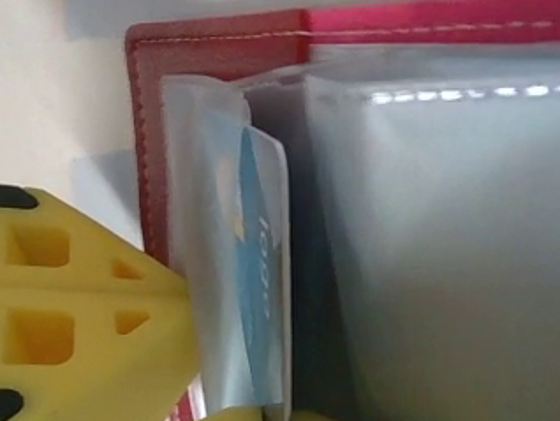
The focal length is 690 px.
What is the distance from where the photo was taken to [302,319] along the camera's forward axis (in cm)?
9.4

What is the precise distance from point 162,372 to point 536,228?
0.243 ft

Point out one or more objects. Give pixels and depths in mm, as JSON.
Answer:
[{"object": "red card holder", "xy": [221, 44], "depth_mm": 108}, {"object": "blue credit card", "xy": [265, 247], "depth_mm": 83}]

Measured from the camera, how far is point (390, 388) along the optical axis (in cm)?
8.1

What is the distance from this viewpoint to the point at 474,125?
6.3 centimetres

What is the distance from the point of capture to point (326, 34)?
86 millimetres

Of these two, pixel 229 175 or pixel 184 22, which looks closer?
pixel 229 175

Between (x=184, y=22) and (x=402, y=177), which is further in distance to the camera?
(x=184, y=22)

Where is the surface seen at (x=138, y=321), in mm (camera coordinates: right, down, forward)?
(-24, 19, 117)

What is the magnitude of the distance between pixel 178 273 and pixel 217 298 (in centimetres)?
2.2

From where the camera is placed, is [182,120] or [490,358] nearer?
[490,358]

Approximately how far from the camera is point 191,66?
117 mm

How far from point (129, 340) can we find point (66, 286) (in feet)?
0.049

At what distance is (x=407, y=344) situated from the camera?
0.077 m

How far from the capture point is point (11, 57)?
0.268 meters

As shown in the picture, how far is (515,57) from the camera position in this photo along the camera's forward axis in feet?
0.202

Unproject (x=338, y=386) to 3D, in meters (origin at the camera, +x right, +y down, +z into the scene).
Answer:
(0.008, 0.023, 0.090)

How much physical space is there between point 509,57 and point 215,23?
0.060 meters
